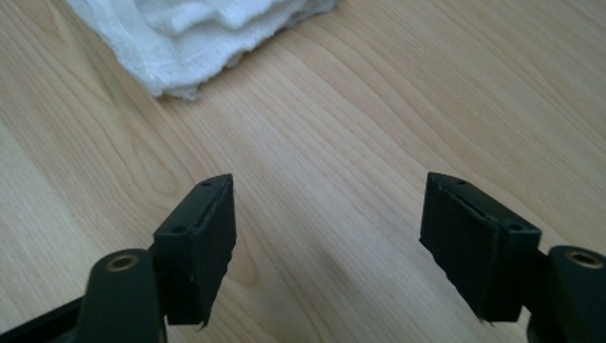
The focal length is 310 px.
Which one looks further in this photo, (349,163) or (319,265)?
(349,163)

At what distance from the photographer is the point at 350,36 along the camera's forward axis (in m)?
0.19

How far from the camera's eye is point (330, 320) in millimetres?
123

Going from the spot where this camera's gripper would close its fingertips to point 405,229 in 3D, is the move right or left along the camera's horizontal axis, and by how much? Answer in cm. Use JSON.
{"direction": "right", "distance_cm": 3.9}

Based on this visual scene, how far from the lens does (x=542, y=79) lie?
0.21 m

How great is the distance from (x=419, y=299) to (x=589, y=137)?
16.5cm

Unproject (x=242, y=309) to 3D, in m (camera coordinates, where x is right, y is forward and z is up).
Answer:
(-0.023, 0.118, -0.053)

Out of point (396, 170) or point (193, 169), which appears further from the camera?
point (396, 170)

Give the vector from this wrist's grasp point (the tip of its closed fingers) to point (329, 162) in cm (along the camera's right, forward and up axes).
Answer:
(0.4, 4.0, 1.1)

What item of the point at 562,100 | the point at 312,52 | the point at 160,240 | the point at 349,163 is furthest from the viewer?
the point at 562,100

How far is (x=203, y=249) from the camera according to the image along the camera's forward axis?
7.0cm

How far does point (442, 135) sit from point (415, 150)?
0.02 m

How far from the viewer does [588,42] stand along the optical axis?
0.24 m

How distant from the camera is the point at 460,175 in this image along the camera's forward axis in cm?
16.5

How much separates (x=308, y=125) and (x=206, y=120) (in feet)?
0.16

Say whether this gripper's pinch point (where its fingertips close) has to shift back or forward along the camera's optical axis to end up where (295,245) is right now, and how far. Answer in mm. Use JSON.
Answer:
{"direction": "forward", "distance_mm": 20}

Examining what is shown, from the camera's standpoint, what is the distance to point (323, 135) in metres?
0.16

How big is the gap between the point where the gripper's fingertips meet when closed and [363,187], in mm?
43

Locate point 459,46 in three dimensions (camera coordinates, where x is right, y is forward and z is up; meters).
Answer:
(0.107, 0.210, 0.085)

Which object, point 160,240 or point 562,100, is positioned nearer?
point 160,240

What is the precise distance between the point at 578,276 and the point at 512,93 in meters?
0.18

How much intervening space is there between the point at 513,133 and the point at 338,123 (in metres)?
0.11

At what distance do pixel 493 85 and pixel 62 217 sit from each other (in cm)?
24.3

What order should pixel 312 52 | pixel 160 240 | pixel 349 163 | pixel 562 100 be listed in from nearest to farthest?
1. pixel 160 240
2. pixel 349 163
3. pixel 312 52
4. pixel 562 100

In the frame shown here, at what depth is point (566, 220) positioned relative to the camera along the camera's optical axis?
0.544ft

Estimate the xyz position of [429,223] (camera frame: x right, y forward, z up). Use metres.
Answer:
(0.038, 0.093, -0.016)

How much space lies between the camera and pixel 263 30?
16.5 centimetres
